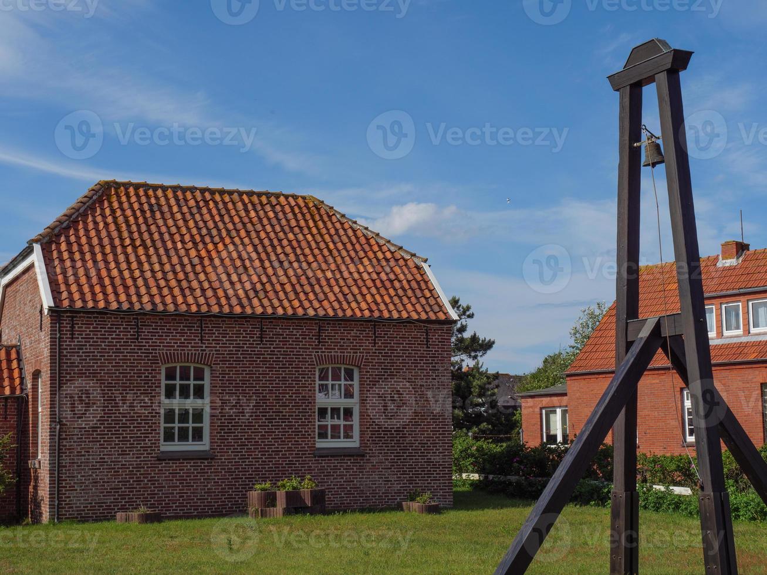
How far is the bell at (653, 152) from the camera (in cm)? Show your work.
Opposite edges: (652, 140), (652, 167)
Real size ≈ 27.7 cm
Apparent size = 167 - 140 = 27 px
Focal length ≈ 840 px
Depth = focal length · real size / apparent size = 840 · 27.7 / 27 = 861.8 cm
